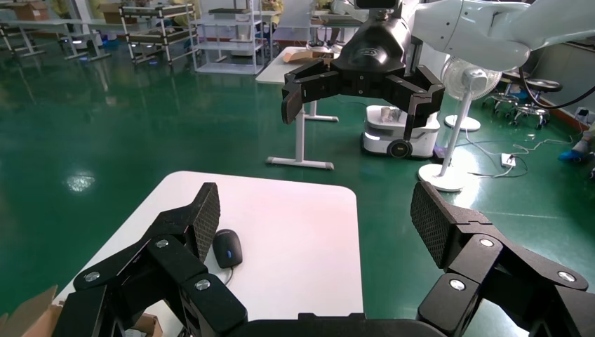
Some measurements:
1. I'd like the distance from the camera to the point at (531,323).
9.7 cm.
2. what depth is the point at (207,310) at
7.7 cm.
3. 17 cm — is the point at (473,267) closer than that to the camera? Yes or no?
Yes.
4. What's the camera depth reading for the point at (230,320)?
7.4 cm.
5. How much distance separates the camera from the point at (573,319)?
7.5 cm.
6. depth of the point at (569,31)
46.4 cm.
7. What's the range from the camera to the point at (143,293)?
10.1 cm.
